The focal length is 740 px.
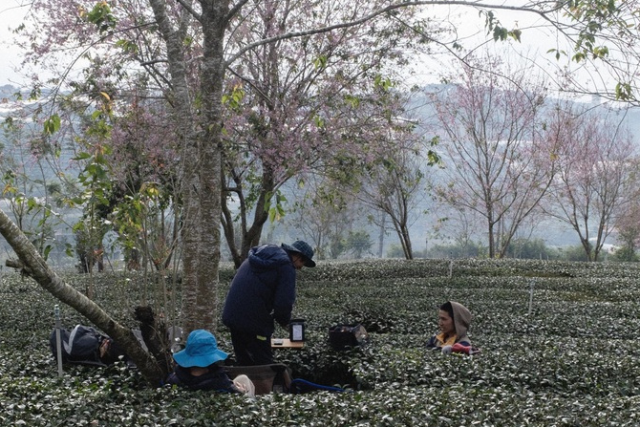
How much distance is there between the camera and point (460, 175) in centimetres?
2761

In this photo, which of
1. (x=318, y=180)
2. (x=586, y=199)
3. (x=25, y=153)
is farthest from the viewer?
(x=586, y=199)

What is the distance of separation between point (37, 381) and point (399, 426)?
8.83ft

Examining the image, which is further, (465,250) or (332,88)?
(465,250)

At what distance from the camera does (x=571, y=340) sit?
8345mm

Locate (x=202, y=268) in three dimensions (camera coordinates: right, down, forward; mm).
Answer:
(-1082, 507, 6661)

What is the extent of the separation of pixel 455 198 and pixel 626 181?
9.75 m

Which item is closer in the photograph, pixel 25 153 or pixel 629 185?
pixel 25 153

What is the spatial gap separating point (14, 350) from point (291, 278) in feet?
9.15

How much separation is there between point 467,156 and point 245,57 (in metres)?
13.0

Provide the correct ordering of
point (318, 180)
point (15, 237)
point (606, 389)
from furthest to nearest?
point (318, 180) > point (606, 389) > point (15, 237)

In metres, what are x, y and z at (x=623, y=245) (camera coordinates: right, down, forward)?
(19.35, 2.14, 48.78)

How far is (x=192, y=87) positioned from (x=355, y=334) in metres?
4.29

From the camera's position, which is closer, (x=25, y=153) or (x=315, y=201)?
(x=25, y=153)

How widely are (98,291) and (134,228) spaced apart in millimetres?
5076

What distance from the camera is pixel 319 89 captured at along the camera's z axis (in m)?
14.9

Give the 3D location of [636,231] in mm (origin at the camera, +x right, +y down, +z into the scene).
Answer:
(19278, 1167, 46664)

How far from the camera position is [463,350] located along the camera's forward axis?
702 centimetres

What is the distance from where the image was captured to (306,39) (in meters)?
14.5

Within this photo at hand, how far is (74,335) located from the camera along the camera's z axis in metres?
6.18

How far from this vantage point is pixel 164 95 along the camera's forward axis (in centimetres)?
1091

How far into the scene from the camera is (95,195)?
5.89 m

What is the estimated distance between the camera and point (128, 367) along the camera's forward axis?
584 cm
